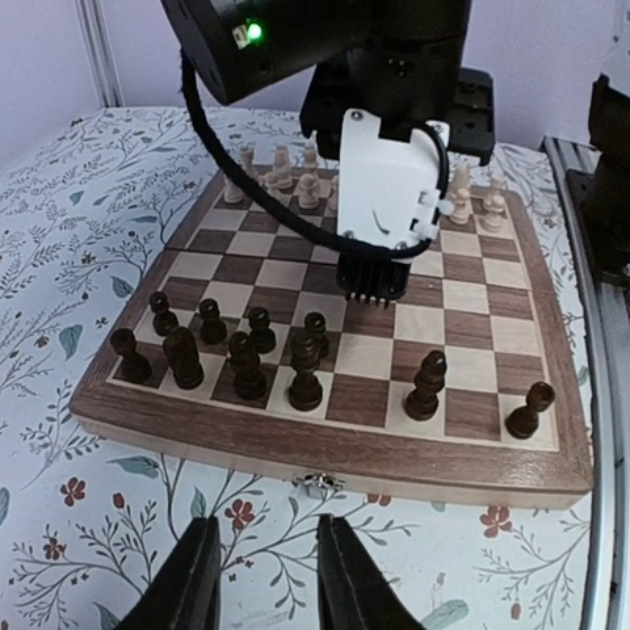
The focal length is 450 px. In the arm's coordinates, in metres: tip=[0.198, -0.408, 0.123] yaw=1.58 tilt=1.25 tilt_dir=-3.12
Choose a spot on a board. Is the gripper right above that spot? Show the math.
Board: pixel (479, 302)
Where the gripper would land: (286, 605)
Gap right in the picture ≈ 0.129 m
Gap up in the picture ≈ 0.162 m
Picture right, in the arm's axes = (cos(yaw), sin(yaw)) = (cos(1.58), sin(1.58)) = (-0.009, 1.000)
Picture up, in the arm's axes = (-sin(yaw), cos(yaw)) = (-1.000, -0.009)
Move = gap right × picture right + gap up × picture up = 0.129 × (-0.009, 1.000) + 0.162 × (-1.000, -0.009) = (-0.163, 0.128) m
Goal = tip + move = (0.198, -0.408) + (-0.163, 0.128) = (0.035, -0.280) m
Distance to move = √((-0.163)² + 0.128²) = 0.207 m
Lined up (within 0.02 m)? 0.207 ≥ 0.02, so no
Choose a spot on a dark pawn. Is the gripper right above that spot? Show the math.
Dark pawn: pixel (135, 368)
Where the gripper would land: (286, 605)
Gap right in the picture ≈ -0.079 m
Gap up in the picture ≈ 0.118 m
Picture right, in the arm's axes = (cos(yaw), sin(yaw)) = (cos(1.58), sin(1.58)) = (-0.009, 1.000)
Picture up, in the arm's axes = (-sin(yaw), cos(yaw)) = (-1.000, -0.009)
Move = gap right × picture right + gap up × picture up = -0.079 × (-0.009, 1.000) + 0.118 × (-1.000, -0.009) = (-0.117, -0.080) m
Goal = tip + move = (0.198, -0.408) + (-0.117, -0.080) = (0.081, -0.488) m
Distance to move = √((-0.117)² + (-0.080)²) = 0.142 m
Lined up (within 0.02 m)? 0.142 ≥ 0.02, so no
